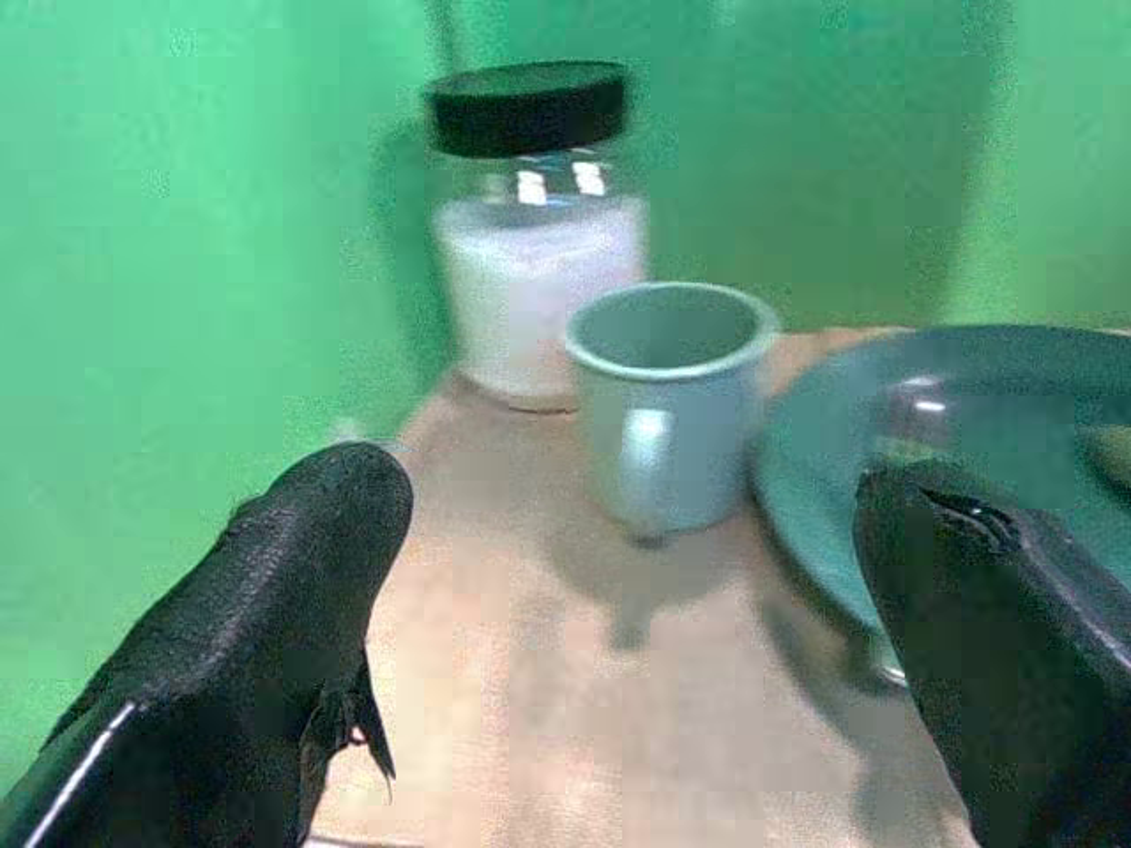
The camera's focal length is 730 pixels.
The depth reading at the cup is 31.9 centimetres.
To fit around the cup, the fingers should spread 6.9 centimetres.
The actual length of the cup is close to 10.5 centimetres.
